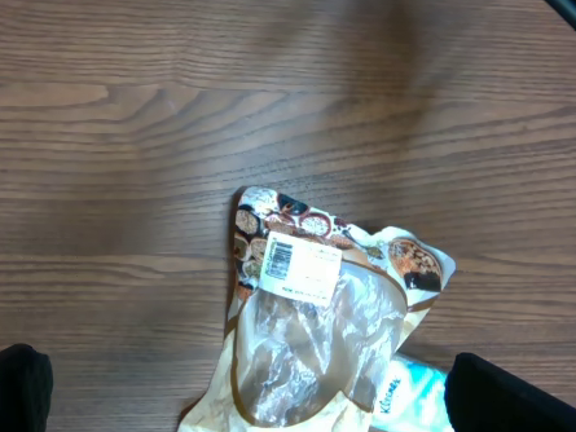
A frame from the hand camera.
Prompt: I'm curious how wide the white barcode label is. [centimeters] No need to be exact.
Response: 5

